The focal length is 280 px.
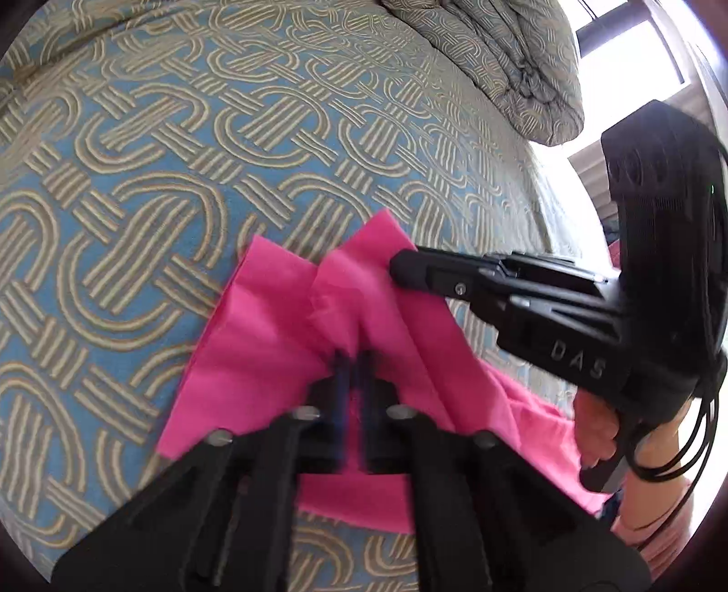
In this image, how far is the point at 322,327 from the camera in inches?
5.08

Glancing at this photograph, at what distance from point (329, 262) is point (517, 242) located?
0.864ft

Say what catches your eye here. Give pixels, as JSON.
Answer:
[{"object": "bright window", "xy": [627, 49]}, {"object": "bunched duvet", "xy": [495, 59]}]

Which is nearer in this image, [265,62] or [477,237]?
[265,62]

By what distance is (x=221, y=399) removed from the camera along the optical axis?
98mm

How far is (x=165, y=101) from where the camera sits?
0.113 m

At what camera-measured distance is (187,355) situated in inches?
3.73

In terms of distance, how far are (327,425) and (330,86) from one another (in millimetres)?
246

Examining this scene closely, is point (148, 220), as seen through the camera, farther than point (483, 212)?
No

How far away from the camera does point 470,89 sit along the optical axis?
0.425 meters

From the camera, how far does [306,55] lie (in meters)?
0.194

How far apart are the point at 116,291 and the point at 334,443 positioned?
0.331 feet

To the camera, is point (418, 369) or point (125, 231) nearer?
point (125, 231)

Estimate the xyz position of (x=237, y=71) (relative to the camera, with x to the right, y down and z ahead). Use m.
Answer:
(-0.085, -0.162, 0.147)

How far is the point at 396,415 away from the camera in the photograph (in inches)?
3.17

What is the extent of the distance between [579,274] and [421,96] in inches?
12.07

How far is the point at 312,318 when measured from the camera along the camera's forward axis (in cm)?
12.9

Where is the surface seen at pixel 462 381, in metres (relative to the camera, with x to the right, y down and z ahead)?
(0.063, 0.051, 0.143)
